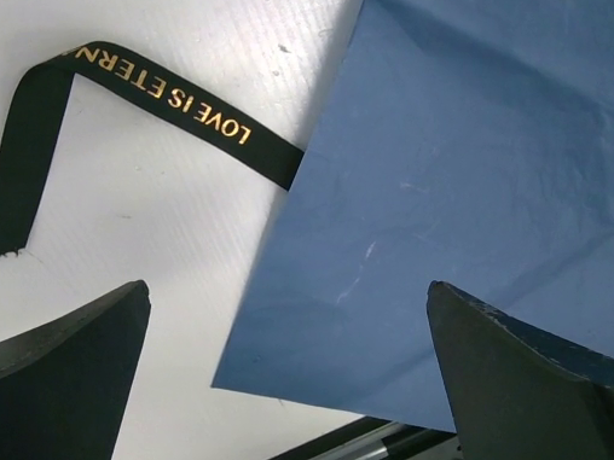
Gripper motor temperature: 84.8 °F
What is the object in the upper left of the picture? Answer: It is a black ribbon with gold lettering on it.
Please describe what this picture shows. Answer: Two dark gripper fingers are over a white surface where a black ribbon with gold letters lies next to a creased blue sheet.
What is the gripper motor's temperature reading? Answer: 84.8 °F
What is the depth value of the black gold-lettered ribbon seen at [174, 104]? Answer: In this image, the depth of the black gold-lettered ribbon seen at [174, 104] is roughly 24.6 cm.
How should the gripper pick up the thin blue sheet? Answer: Pinch an edge gently to avoid tearing.
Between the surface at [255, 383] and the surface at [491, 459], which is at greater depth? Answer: Of the surface at [255, 383] and the surface at [491, 459], the more remote from the camera is the surface at [255, 383].
